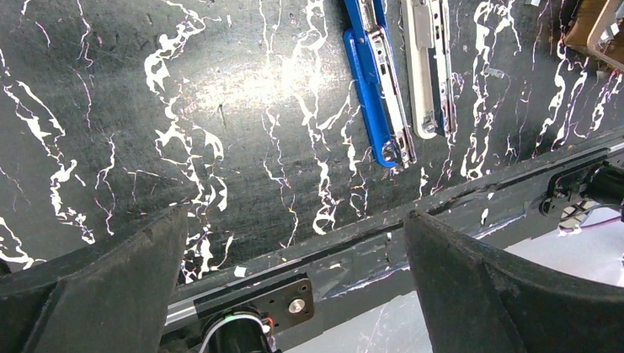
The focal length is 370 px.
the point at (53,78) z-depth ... 0.24 m
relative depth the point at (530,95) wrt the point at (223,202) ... 0.12 m
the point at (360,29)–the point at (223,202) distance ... 0.19 m
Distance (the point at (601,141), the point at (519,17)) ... 0.32 m
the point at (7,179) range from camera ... 0.25 m
